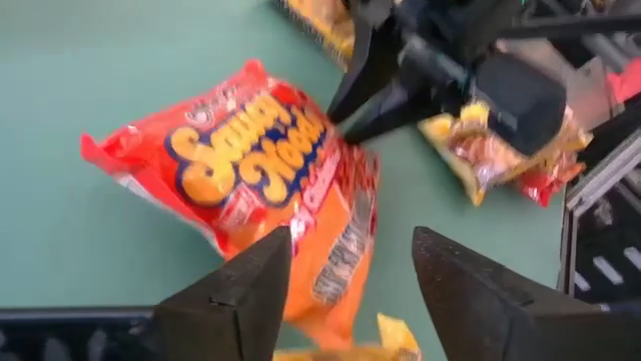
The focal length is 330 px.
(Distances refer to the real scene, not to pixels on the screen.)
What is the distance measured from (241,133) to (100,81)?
10.1 centimetres

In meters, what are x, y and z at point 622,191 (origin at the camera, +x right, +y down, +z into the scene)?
(0.396, 0.010, 0.425)

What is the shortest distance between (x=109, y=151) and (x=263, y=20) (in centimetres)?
20.4

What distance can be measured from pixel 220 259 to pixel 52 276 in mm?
63

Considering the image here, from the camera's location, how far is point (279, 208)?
0.397 ft

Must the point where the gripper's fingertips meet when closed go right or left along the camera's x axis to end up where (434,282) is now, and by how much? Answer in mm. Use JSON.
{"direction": "right", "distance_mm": 20}

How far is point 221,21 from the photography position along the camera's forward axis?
237 mm

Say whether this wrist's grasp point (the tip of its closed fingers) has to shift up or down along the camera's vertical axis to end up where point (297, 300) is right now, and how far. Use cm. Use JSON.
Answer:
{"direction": "down", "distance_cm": 2.2}

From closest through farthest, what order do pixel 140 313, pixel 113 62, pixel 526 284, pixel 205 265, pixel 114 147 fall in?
pixel 140 313 → pixel 526 284 → pixel 114 147 → pixel 205 265 → pixel 113 62

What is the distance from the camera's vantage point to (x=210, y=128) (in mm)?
121

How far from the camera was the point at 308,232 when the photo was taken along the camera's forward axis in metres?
0.126

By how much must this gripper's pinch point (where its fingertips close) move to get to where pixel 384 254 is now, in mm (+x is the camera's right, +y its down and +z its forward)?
(28, 25, 94)

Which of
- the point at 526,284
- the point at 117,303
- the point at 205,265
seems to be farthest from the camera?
the point at 205,265

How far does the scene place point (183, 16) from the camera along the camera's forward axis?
22.1 cm

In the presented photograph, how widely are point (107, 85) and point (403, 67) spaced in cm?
16.4

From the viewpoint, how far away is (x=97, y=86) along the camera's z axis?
16.7 cm

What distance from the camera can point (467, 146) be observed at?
26.4 cm

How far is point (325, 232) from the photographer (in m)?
0.133

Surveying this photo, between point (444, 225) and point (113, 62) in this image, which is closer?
point (113, 62)

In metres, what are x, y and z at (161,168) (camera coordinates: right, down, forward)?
(-0.051, -0.005, 0.103)

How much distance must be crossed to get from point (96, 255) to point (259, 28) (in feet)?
0.651

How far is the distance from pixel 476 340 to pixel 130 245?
135mm

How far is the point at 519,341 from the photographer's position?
0.186 ft

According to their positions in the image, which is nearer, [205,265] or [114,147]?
[114,147]

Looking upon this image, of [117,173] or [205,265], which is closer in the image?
[117,173]

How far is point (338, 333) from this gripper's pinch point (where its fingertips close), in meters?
0.042

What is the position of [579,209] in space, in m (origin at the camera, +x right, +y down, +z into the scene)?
(0.293, 0.029, 0.367)
